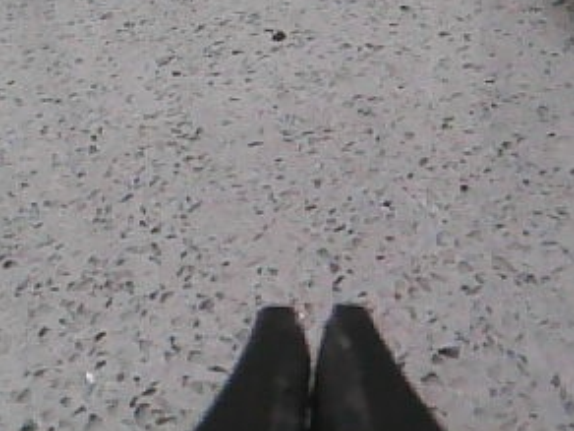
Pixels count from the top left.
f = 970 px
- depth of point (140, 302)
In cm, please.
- 19.2 centimeters
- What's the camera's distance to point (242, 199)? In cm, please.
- 21.1 centimeters
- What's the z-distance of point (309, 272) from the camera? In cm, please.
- 19.2 centimeters
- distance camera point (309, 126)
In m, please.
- 0.228 meters
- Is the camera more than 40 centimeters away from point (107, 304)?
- no
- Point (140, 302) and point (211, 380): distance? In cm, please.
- 2.5 centimeters
